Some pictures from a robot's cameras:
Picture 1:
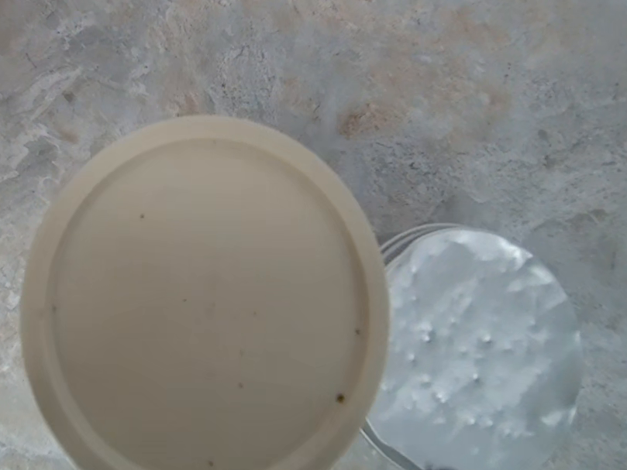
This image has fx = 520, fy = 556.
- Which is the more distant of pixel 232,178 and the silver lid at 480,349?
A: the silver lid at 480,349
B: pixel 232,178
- A
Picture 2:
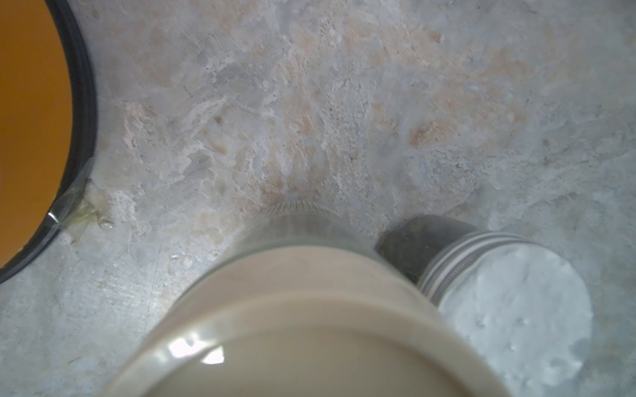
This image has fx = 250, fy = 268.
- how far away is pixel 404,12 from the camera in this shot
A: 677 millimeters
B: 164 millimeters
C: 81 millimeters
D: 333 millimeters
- B
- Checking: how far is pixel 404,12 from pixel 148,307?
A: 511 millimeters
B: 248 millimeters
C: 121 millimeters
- B
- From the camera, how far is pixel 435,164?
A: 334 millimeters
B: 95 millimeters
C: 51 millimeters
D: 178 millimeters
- D
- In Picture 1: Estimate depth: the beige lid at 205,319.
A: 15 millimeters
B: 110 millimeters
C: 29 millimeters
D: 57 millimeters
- B
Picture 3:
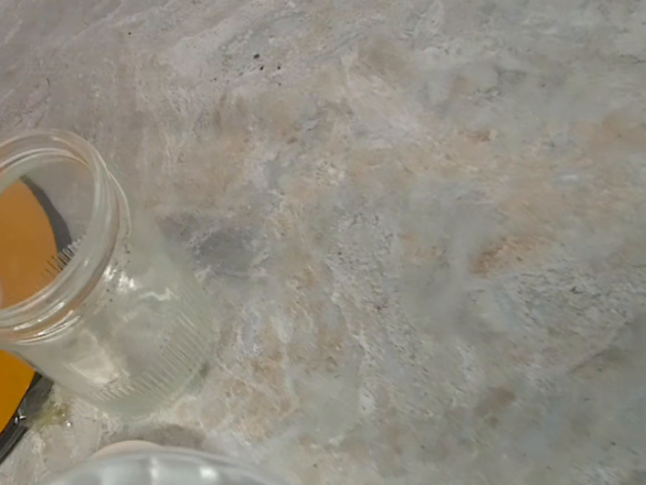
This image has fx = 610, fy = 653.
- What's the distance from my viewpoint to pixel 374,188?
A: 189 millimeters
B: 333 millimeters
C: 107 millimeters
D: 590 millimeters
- B
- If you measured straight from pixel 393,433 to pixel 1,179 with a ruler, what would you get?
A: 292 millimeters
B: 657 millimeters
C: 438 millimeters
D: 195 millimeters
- D
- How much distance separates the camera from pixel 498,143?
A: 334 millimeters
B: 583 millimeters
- A
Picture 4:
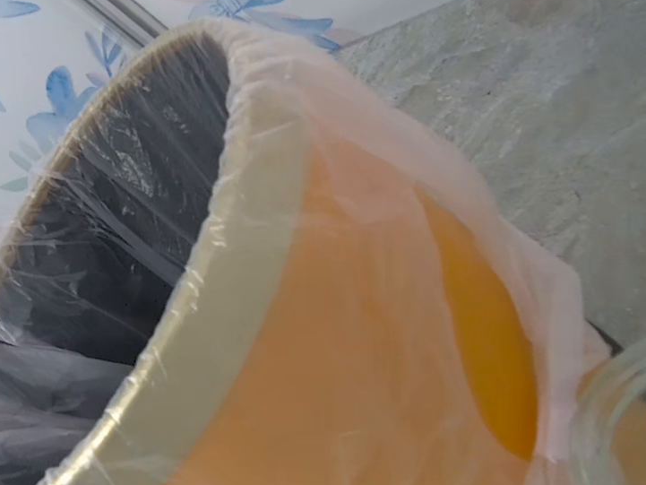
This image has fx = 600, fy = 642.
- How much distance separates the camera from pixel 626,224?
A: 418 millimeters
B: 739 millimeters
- A
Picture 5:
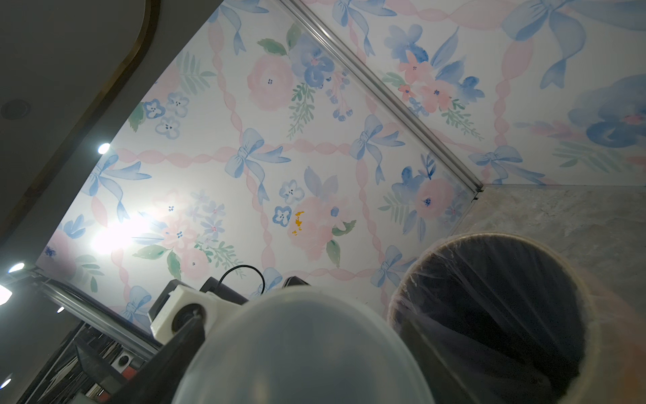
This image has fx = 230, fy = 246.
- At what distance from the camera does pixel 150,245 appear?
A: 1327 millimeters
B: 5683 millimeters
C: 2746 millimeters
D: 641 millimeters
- D
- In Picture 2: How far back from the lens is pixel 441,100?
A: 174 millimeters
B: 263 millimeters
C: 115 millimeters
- A
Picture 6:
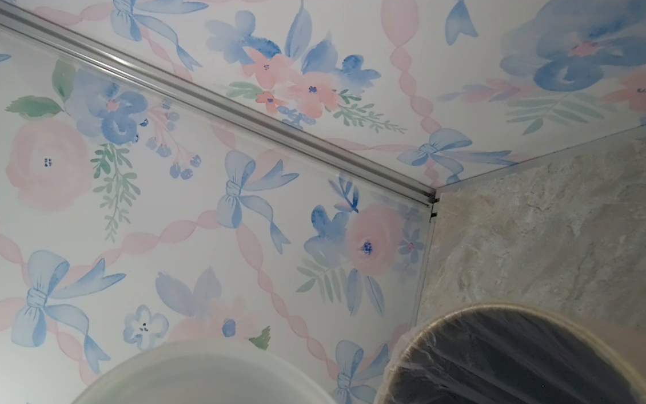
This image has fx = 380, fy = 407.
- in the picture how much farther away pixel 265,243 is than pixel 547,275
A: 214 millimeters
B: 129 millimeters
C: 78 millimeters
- B
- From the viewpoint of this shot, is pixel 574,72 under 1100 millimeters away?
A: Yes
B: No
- A
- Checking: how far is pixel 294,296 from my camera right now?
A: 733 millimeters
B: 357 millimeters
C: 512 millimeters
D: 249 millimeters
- A
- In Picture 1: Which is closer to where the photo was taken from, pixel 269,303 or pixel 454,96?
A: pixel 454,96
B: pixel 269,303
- B
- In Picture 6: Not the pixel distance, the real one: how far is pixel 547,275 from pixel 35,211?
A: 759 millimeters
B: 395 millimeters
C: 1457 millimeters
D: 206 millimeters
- A
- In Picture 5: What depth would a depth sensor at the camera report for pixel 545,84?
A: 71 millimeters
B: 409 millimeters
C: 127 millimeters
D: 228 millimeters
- B
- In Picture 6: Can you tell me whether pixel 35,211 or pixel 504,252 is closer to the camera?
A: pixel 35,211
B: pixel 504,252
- A
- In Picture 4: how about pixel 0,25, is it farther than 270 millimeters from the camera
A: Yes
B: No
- A
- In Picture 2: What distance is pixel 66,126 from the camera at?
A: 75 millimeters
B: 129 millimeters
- B
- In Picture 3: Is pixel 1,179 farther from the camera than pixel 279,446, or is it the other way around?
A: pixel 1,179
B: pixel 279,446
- B
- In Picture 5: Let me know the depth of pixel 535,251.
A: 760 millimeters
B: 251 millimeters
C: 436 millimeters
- B
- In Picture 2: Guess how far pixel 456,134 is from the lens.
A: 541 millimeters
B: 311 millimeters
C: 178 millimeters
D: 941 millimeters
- C
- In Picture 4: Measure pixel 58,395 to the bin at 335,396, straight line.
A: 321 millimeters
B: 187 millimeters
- B
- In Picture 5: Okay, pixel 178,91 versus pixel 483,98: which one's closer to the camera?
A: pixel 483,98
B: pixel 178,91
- A
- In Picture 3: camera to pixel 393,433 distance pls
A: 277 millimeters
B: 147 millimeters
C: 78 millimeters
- A
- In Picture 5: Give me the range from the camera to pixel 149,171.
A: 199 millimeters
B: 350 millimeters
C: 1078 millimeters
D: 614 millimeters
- D
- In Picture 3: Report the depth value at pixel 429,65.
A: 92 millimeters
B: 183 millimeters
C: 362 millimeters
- C
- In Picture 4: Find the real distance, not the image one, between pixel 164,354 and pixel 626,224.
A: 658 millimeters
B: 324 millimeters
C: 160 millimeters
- B
